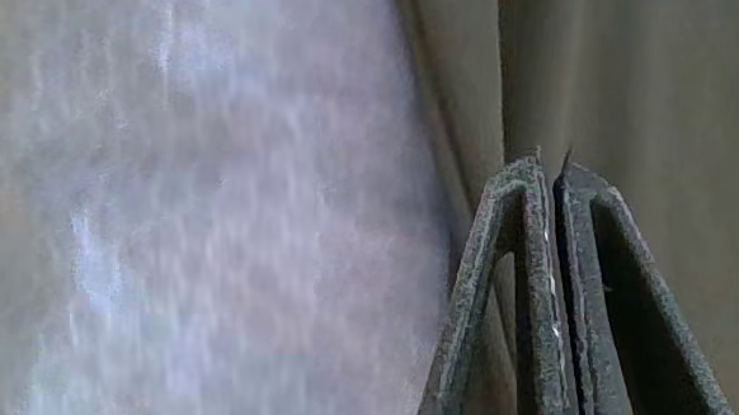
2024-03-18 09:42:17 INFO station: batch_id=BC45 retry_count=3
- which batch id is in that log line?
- The batch id is BC45.
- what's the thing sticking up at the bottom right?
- The gripper's two fingers
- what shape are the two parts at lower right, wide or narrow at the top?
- Tapered, narrow at the top
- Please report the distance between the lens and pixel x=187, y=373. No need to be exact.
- 159 millimetres.
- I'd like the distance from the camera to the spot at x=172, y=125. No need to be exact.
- 157 millimetres.
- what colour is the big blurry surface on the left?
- Pale greyish white, slightly lilac
